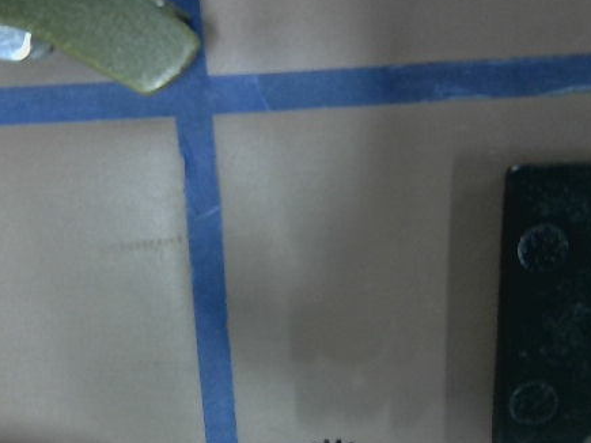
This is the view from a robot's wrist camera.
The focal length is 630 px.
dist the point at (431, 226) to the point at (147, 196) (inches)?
approximately 3.2 inches

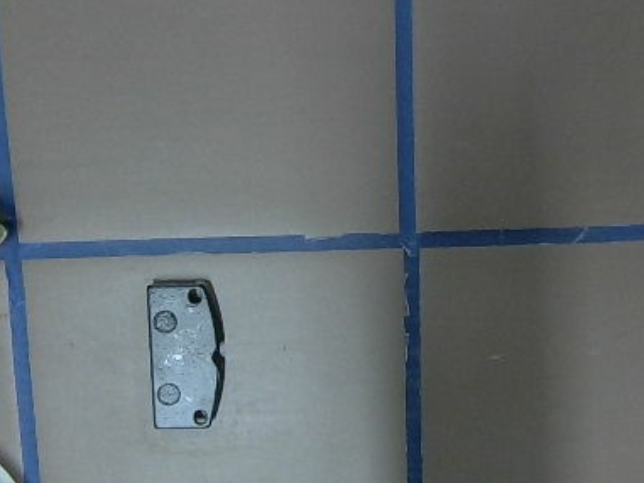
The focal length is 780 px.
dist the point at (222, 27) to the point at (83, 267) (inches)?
approximately 6.5 inches

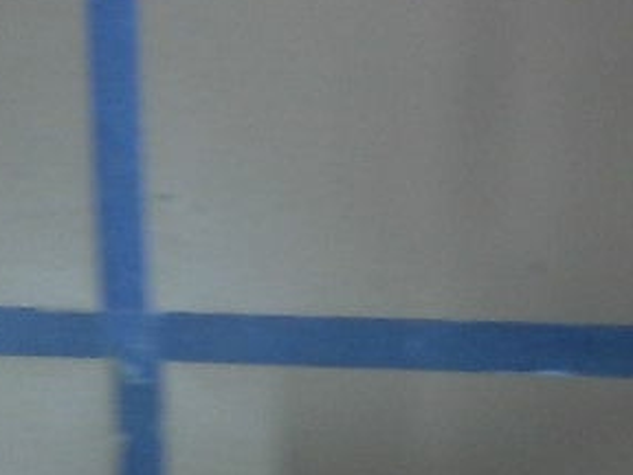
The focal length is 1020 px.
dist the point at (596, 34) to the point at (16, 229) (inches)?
approximately 4.6 inches

